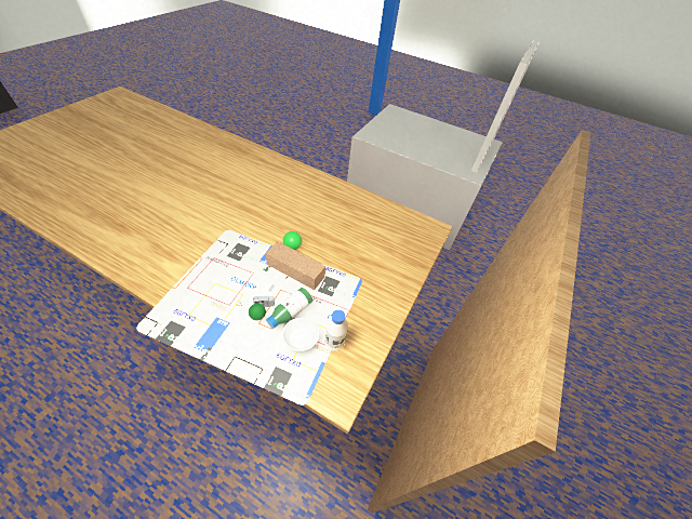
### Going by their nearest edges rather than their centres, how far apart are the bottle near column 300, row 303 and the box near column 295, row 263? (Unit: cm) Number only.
3.2

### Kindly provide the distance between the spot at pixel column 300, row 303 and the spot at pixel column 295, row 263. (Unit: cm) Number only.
12.3

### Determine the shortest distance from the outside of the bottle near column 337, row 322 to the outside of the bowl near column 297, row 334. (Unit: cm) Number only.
1.5

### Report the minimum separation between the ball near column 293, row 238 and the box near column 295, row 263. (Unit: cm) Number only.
1.4

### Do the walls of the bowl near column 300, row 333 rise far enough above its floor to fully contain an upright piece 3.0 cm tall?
No.

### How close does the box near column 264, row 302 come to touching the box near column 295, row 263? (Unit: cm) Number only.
8.9

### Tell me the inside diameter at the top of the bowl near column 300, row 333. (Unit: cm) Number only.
8.3

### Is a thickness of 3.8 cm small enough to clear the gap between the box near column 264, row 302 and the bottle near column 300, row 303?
No.

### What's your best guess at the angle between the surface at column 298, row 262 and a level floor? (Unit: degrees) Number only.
1

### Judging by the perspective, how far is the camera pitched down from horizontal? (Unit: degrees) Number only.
50

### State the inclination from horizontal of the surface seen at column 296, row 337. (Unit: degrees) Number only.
1

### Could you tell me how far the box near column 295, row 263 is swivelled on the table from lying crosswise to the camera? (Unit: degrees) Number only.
30

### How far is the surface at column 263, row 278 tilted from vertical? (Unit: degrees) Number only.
90

